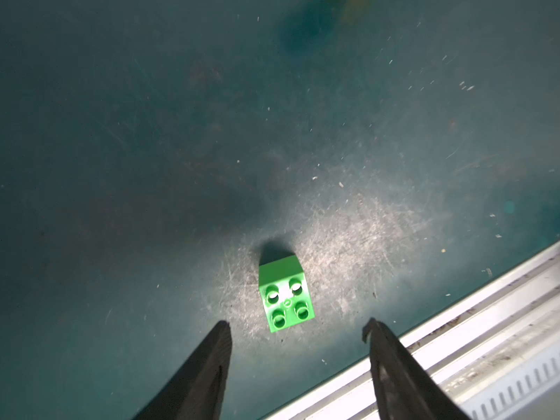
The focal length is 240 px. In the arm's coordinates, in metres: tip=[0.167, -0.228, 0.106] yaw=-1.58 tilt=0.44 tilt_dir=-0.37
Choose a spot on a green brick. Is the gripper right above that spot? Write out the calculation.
Green brick: at (285, 298)
Going straight down, the gripper lands at: (284, 283)
Gap right in the image ≈ 0.000 m
Gap up in the image ≈ -0.010 m
Image right, in the arm's axes = (cos(yaw), sin(yaw)) = (cos(-1.58), sin(-1.58)) = (-0.009, -1.000)
Image up, in the arm's axes = (-sin(yaw), cos(yaw)) = (1.000, -0.009)
Move = gap right × image right + gap up × image up = 0.000 × (-0.009, -1.000) + (-0.010) × (1.000, -0.009) = (-0.010, 0.000) m
Target = tip + move = (0.167, -0.228) + (-0.010, 0.000) = (0.157, -0.228) m
Length of the move = √((-0.010)² + 0.000²) = 0.010 m
Lined up (within 0.02 m)? 0.010 < 0.02, so yes
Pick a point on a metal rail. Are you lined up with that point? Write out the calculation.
Metal rail: at (511, 328)
Going straight down, the gripper lands at: (284, 283)
Gap right in the image ≈ 0.225 m
Gap up in the image ≈ -0.071 m
Image right, in the arm's axes = (cos(yaw), sin(yaw)) = (cos(-1.58), sin(-1.58)) = (-0.009, -1.000)
Image up, in the arm's axes = (-sin(yaw), cos(yaw)) = (1.000, -0.009)
Move = gap right × image right + gap up × image up = 0.225 × (-0.009, -1.000) + (-0.071) × (1.000, -0.009) = (-0.073, -0.224) m
Target = tip + move = (0.167, -0.228) + (-0.073, -0.224) = (0.094, -0.452) m
Length of the move = √((-0.073)² + (-0.224)²) = 0.236 m
Lined up (within 0.02 m)? 0.236 ≥ 0.02, so no
